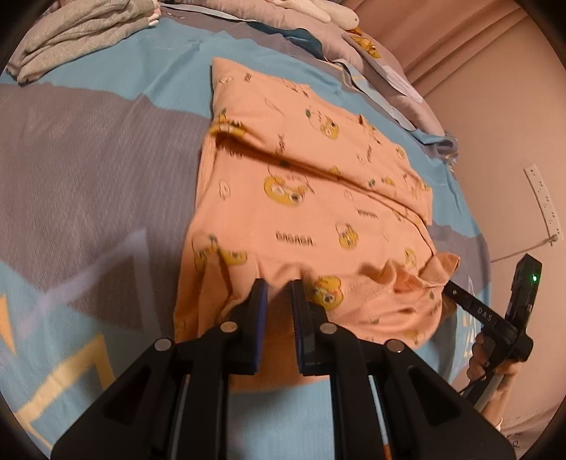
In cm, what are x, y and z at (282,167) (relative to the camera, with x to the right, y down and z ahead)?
(-0.1, -5.3, 17.6)

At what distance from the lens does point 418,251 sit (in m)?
0.248

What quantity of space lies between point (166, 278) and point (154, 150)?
0.293ft

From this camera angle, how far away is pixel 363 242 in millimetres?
190

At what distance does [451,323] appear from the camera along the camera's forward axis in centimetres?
24.8

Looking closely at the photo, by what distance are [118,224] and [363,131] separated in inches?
12.26

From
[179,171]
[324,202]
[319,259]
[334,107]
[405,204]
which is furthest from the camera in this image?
[334,107]

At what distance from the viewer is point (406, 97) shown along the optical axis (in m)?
0.473

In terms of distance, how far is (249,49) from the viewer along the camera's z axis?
0.236 m

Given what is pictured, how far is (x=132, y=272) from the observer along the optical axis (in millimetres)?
94

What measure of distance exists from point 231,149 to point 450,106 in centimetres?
163.8

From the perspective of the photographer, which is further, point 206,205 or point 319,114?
point 319,114

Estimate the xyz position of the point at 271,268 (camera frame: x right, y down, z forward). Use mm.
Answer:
(-7, 23, 133)

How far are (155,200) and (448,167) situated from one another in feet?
2.479

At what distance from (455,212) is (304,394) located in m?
0.582

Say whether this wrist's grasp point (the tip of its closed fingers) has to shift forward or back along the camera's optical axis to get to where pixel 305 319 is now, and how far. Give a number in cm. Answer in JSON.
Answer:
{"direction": "back", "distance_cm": 4.7}

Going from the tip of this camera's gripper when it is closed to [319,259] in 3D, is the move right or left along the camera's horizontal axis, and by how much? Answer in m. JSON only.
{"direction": "right", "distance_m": 0.026}

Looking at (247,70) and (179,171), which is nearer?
(179,171)

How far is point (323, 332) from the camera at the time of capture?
75mm

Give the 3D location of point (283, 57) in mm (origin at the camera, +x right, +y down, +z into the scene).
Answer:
(0, -276, 265)

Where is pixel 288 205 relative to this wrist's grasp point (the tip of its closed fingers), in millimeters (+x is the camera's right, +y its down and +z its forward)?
(4, -55, 33)

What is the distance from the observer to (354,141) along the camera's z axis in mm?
244

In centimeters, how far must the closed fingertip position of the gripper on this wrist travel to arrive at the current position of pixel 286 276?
0.9

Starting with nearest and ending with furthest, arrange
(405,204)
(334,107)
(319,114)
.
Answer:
(319,114)
(405,204)
(334,107)

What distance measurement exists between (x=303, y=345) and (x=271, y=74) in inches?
11.96

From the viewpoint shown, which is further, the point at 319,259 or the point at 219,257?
the point at 319,259

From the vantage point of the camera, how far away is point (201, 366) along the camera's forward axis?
5.4cm
